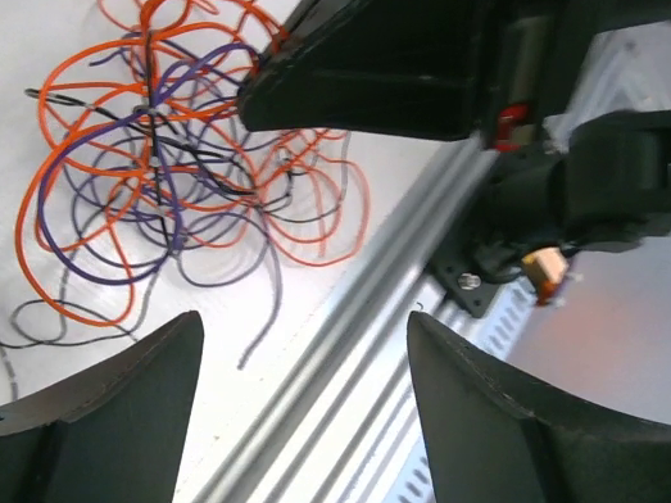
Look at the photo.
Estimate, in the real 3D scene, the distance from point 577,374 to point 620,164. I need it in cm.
Around 24.1 cm
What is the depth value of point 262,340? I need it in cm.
Around 32.1 cm
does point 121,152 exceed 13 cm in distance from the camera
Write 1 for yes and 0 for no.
1
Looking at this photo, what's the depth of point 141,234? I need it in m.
Around 0.286 m
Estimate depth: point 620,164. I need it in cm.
Around 33.5 cm
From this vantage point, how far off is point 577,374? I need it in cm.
Around 49.4 cm
